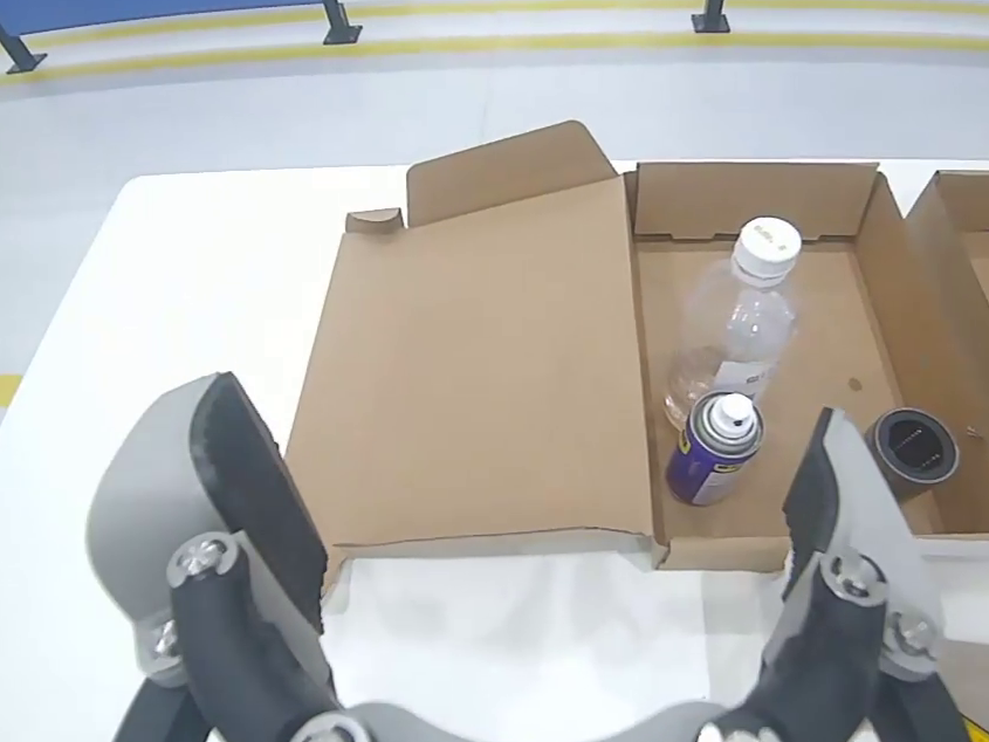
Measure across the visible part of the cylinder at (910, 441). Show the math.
True size ~ 5.0 cm
Edge pixels: (893, 410), (934, 485)
Size in pixels = sqrt((934 - 893)**2 + (485 - 410)**2) = 85 px
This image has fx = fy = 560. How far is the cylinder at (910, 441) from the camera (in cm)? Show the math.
Distance = focal length * true size / size in pixels = 560 * 5.0 / 85 = 32.9 cm
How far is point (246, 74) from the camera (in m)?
2.138
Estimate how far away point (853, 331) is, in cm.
45.8
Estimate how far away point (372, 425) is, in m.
0.423
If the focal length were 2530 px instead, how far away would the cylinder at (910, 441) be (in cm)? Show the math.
Distance = focal length * true size / size in pixels = 2530 * 5.0 / 85 = 148.8 cm
